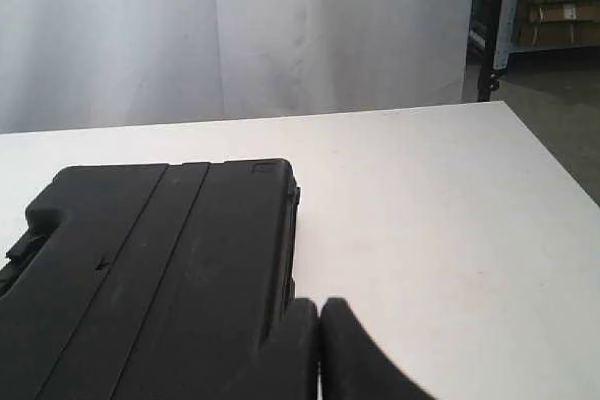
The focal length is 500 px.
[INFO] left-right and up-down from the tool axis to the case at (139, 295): 105 mm left; 76 mm down
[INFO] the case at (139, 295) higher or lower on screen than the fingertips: higher
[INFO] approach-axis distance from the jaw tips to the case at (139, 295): 176 mm
